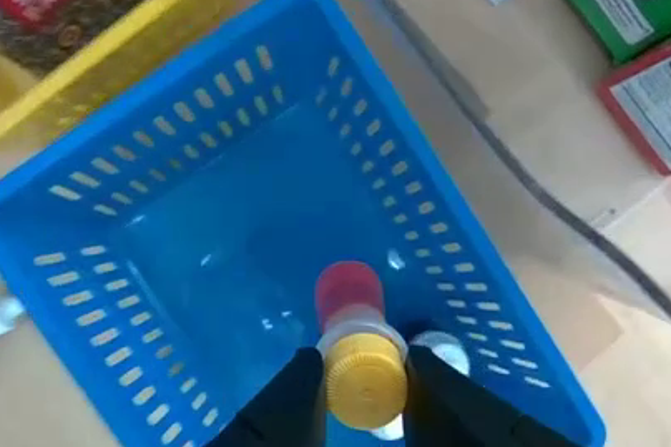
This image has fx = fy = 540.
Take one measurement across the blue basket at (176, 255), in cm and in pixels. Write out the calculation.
Real size ≈ 11.3 cm
Edges: (119, 439), (465, 201)
Apparent size = √((465 − 119)² + (439 − 201)²) = 420 px
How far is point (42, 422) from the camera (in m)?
0.202
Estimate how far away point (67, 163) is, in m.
0.144
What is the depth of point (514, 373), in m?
0.174
